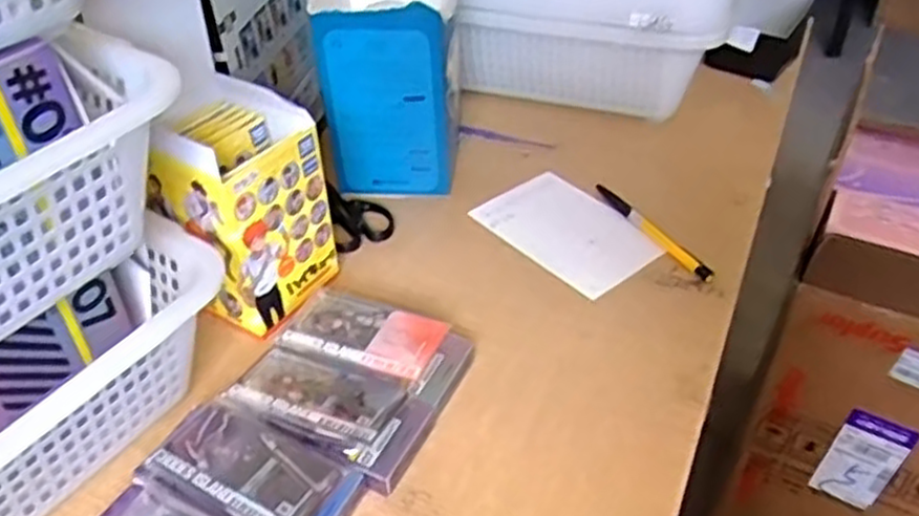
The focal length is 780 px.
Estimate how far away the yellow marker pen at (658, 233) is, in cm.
64.7
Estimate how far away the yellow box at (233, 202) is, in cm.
55.9
